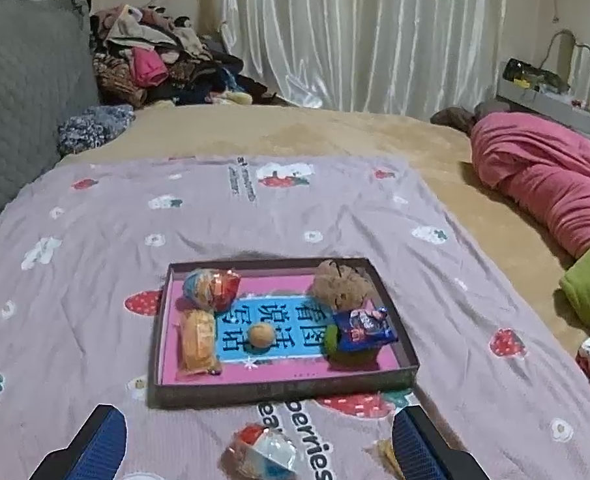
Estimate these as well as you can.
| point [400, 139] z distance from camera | 142.0 centimetres |
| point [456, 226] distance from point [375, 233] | 19.9 centimetres |
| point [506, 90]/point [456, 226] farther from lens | point [506, 90] |
